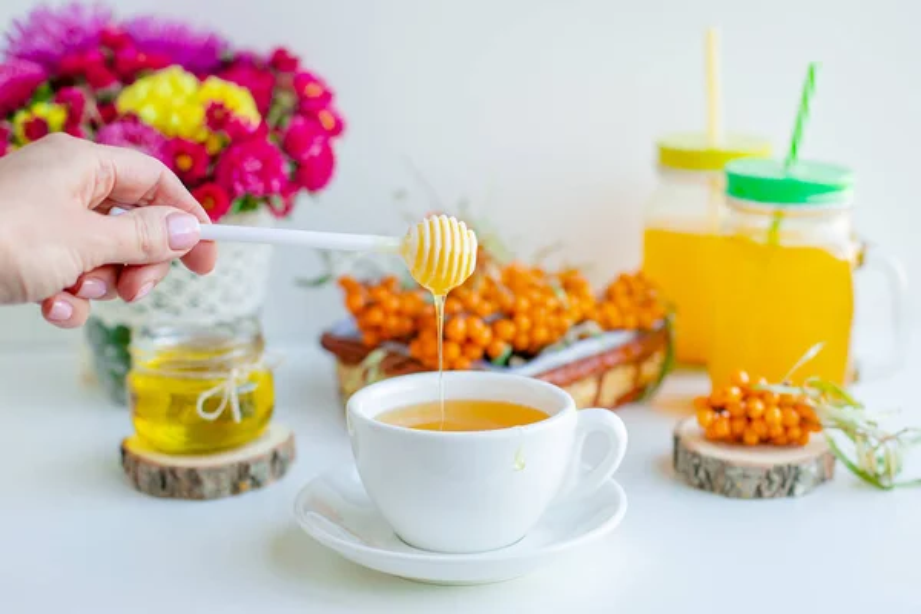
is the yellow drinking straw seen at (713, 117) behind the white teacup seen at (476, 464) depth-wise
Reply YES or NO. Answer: YES
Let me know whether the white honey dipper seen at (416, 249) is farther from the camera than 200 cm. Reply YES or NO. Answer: NO
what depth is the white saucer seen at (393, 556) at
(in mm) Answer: about 840 mm
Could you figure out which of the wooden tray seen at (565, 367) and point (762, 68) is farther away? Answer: point (762, 68)
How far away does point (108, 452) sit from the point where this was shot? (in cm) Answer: about 103.8 cm
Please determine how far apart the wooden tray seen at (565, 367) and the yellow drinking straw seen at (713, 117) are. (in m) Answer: about 0.200 m
